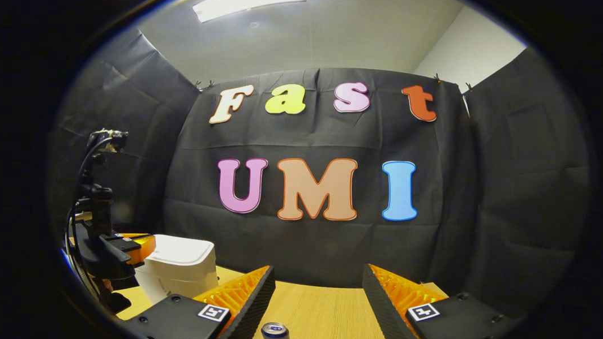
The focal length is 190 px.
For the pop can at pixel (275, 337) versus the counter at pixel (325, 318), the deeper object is the counter.
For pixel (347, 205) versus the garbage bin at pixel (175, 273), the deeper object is pixel (347, 205).
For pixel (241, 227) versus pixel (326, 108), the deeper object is pixel (326, 108).
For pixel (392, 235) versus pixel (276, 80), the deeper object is pixel (276, 80).
